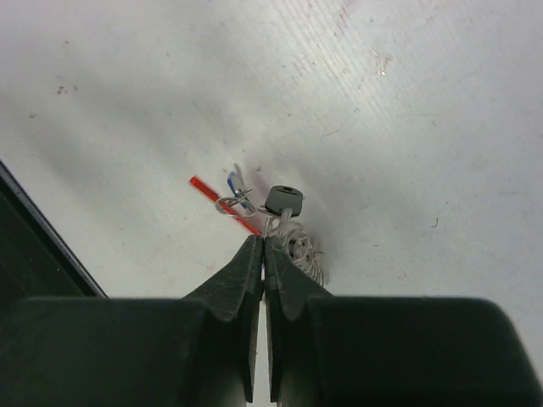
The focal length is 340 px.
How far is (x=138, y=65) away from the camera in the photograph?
28.9 centimetres

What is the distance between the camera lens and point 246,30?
26.6 cm

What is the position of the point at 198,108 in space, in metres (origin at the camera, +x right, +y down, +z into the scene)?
(-0.062, -0.082, 0.289)

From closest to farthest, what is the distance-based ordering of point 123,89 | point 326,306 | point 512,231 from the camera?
point 326,306 → point 512,231 → point 123,89

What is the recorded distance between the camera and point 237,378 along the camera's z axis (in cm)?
6.5

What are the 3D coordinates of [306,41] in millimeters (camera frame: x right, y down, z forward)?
(29, -126, 260)

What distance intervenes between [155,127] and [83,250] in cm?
15.8

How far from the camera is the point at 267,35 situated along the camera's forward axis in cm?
26.4

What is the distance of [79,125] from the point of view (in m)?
0.314

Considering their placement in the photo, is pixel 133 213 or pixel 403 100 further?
pixel 133 213

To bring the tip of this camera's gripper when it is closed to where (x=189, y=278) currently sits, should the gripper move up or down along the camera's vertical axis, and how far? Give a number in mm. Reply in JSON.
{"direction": "down", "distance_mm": 57}

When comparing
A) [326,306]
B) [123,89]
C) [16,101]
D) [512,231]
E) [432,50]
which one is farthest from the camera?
[16,101]

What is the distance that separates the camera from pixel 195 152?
300mm

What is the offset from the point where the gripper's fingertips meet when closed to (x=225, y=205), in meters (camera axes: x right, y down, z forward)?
(-0.038, -0.016, 0.156)

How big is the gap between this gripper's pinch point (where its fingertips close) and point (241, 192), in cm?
15.2

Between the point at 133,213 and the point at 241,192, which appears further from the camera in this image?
the point at 133,213

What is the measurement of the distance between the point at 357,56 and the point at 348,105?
3.7cm

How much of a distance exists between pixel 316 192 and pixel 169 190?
13.6cm

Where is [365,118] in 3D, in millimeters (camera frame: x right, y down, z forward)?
(76, -67, 266)

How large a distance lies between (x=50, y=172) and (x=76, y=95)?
8.5cm

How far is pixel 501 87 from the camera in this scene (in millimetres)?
243

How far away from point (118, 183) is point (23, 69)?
13.7 centimetres

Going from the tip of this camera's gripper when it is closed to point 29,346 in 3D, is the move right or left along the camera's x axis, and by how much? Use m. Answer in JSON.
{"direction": "left", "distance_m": 0.019}

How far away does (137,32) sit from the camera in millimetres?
283

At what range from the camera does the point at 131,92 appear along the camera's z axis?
297mm

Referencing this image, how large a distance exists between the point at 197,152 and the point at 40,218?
197mm

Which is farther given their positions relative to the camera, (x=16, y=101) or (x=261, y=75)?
(x=16, y=101)
